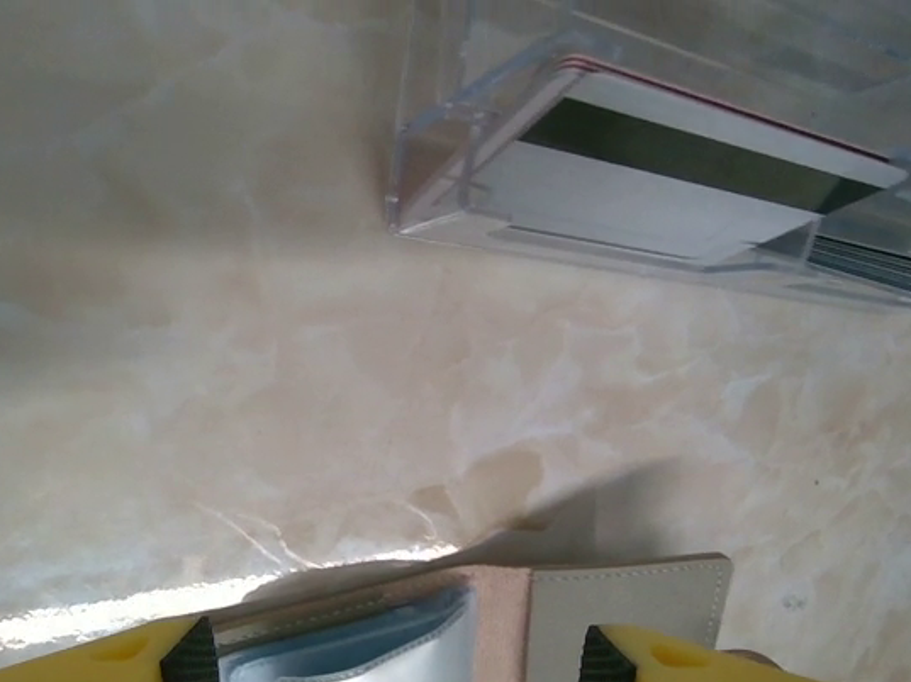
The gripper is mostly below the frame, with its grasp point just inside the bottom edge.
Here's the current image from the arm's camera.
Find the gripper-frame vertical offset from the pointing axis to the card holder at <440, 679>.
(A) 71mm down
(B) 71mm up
A
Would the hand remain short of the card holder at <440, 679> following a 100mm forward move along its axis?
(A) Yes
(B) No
B
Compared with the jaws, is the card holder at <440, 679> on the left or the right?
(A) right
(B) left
A
